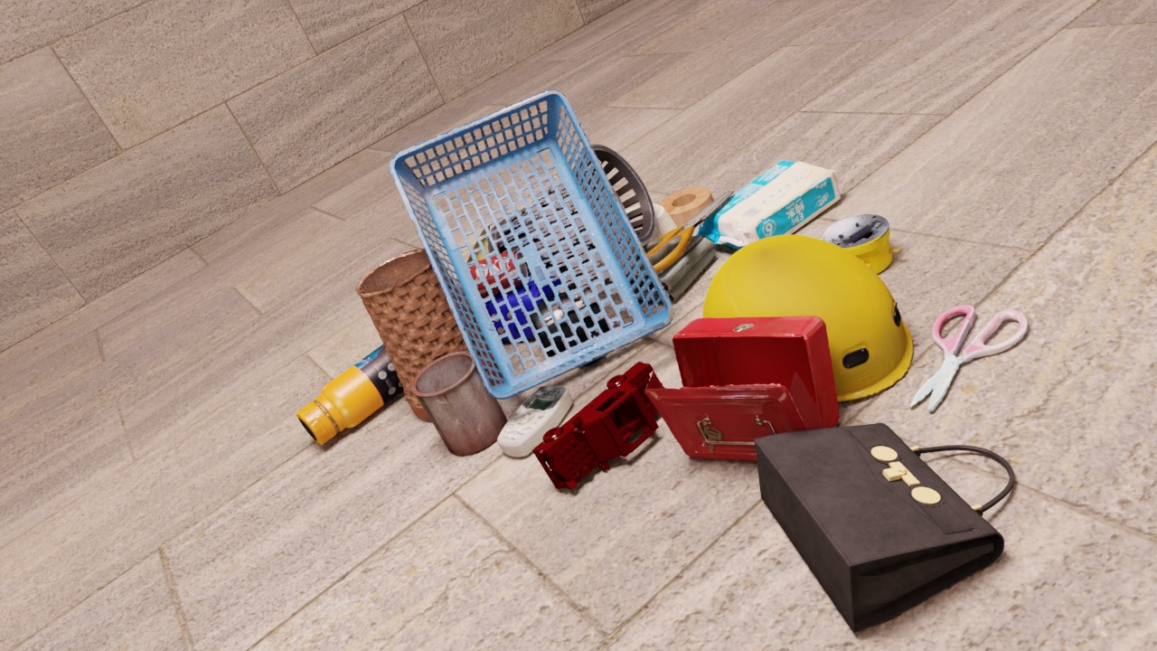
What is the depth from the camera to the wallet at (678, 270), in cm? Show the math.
Edge pixels: (660, 280), (711, 241)
Physical size across the view ≈ 9.5 cm
Apparent size = sqrt((711 - 660)^2 + (280 - 241)^2) = 64 px
Focal length ≈ 830 px
Distance = focal length * physical size / apparent size = 830 * 9.5 / 64 = 123.2 cm
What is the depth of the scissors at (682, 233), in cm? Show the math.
Edge pixels: (644, 248), (732, 193)
Physical size across the view ≈ 15.0 cm
Apparent size = sqrt((732 - 644)^2 + (248 - 193)^2) = 104 px
Distance = focal length * physical size / apparent size = 830 * 15.0 / 104 = 119.7 cm
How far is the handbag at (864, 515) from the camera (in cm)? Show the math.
Edge pixels: (773, 435), (897, 615)
Physical size across the view ≈ 19.0 cm
Apparent size = sqrt((897 - 773)^2 + (615 - 435)^2) = 219 px
Distance = focal length * physical size / apparent size = 830 * 19.0 / 219 = 72.0 cm
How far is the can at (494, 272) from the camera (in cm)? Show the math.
Edge pixels: (473, 281), (524, 265)
Physical size across the view ≈ 7.9 cm
Apparent size = sqrt((524 - 473)^2 + (281 - 265)^2) = 53 px
Distance = focal length * physical size / apparent size = 830 * 7.9 / 53 = 123.7 cm
